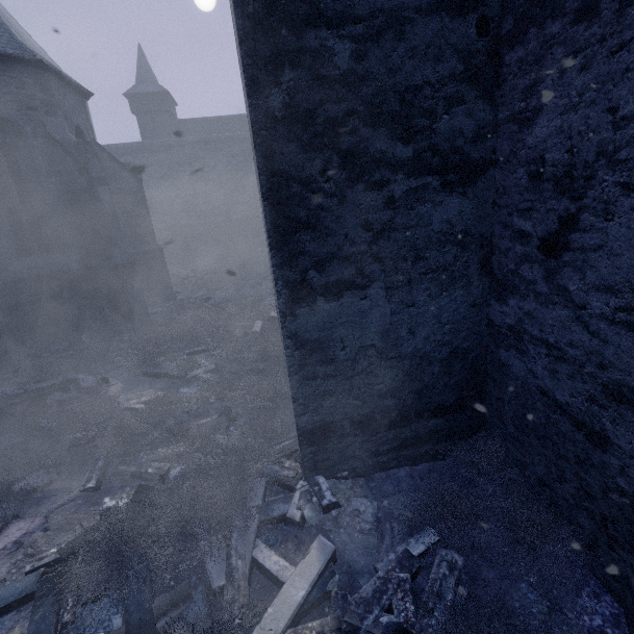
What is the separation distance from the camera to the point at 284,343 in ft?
11.9

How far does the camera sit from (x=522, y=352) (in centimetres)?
350

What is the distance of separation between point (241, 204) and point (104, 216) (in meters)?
14.1

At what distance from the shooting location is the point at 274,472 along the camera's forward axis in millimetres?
4315

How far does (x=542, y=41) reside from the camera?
2.68 m

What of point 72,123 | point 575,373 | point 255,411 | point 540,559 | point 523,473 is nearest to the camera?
point 575,373

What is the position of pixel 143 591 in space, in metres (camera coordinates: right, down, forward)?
(-1.61, 2.54, 3.12)

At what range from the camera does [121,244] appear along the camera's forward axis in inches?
387

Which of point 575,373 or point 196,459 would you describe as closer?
point 575,373

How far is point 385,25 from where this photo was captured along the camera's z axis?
2.92 metres

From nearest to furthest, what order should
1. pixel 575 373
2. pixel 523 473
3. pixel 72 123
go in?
pixel 575 373 < pixel 523 473 < pixel 72 123

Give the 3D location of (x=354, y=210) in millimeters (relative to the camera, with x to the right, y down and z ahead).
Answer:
(378, -1071, 3340)

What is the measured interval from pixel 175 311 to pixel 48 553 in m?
8.64

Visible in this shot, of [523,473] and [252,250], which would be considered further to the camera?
[252,250]

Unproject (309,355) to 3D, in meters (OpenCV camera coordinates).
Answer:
(-0.08, 0.43, 3.72)

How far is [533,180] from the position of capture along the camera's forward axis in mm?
3000

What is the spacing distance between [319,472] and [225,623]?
1769 millimetres

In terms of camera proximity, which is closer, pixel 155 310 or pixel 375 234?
pixel 375 234

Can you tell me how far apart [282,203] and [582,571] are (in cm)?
441

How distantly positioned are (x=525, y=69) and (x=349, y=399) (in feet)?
11.9

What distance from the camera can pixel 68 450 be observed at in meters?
5.47

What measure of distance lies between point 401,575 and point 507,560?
37.7 inches

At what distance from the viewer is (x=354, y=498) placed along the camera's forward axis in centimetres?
403
